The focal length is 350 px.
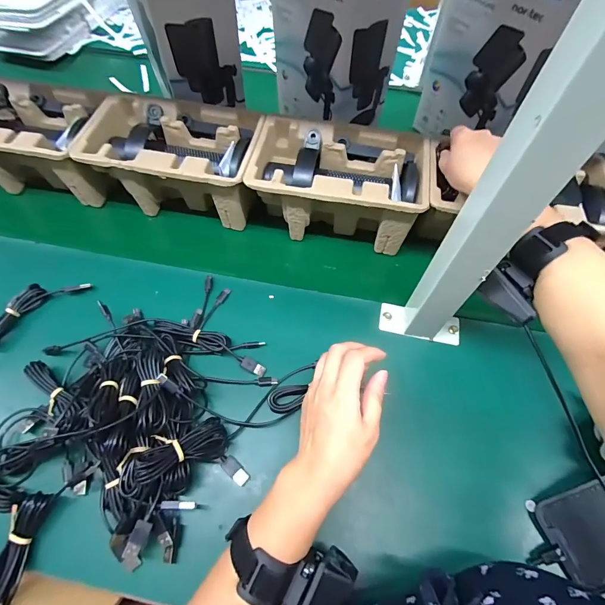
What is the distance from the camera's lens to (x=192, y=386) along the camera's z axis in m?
0.362

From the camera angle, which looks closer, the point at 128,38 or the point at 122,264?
the point at 122,264

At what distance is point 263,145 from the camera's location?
0.462 m

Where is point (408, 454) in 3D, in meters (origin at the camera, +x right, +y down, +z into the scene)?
(0.127, 0.182, 0.420)

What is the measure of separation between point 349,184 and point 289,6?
0.939 ft

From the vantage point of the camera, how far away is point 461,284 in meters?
0.334

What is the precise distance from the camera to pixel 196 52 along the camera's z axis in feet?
1.658

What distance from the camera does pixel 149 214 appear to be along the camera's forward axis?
0.532 metres

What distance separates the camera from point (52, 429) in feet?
1.112

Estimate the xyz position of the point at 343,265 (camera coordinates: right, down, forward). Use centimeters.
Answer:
(5.9, -5.3, 50.3)

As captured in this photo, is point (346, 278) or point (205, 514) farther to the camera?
point (346, 278)

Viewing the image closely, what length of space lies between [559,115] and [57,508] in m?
0.506

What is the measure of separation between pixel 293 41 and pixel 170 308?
43.8 centimetres

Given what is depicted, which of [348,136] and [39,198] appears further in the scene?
[39,198]

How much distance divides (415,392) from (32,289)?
50.0 centimetres

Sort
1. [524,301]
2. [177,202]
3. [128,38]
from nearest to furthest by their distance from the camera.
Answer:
[524,301] < [177,202] < [128,38]

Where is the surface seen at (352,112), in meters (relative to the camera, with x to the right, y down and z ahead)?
(0.081, -0.305, 0.564)

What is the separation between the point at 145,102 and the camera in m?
0.498

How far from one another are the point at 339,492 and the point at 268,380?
0.160 metres

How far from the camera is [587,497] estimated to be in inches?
13.44

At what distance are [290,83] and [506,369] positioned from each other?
21.39 inches

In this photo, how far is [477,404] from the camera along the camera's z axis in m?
0.418

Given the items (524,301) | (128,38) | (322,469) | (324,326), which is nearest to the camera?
(322,469)
